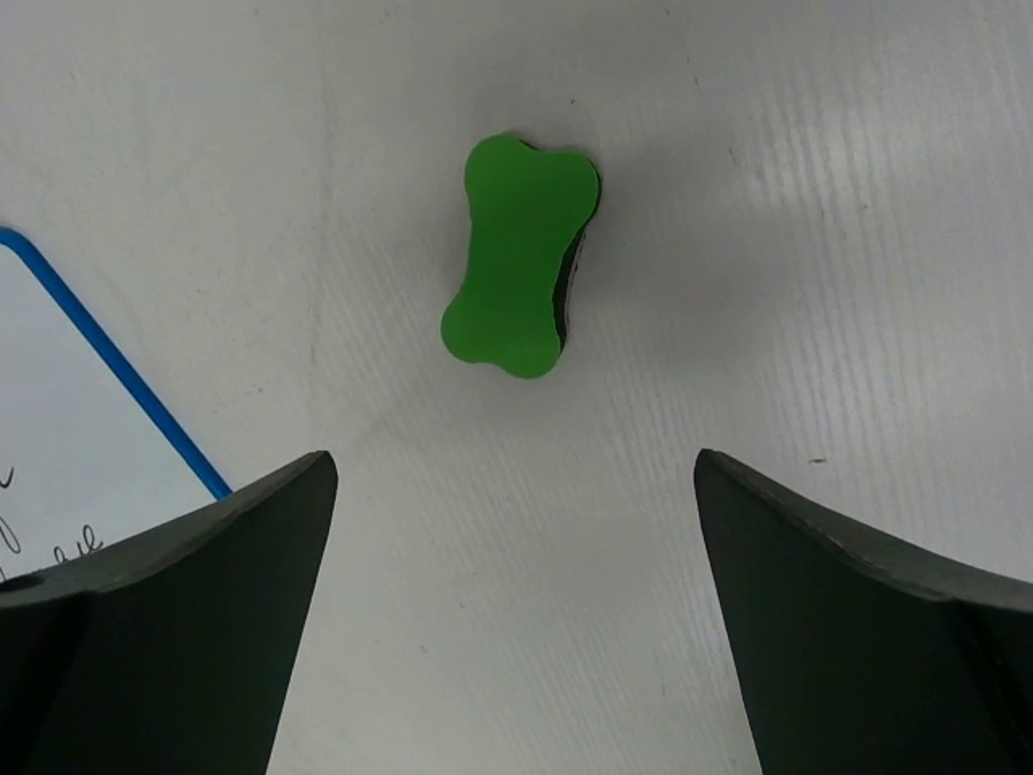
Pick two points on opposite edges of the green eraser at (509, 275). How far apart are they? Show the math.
Real span ≈ 6.7 cm
Endpoints: (489, 362), (540, 150)
Apparent span = √((540 − 489)² + (362 − 150)²) = 218 px
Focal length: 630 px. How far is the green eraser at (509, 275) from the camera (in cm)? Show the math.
Distance = focal length × real span / apparent span = 630 × 6.7 / 218 = 19.4 cm
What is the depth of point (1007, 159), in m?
0.166
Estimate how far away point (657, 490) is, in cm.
22.8
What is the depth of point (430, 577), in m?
0.270
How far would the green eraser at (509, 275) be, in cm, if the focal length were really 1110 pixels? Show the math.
Distance = focal length × real span / apparent span = 1110 × 6.7 / 218 = 34.1 cm
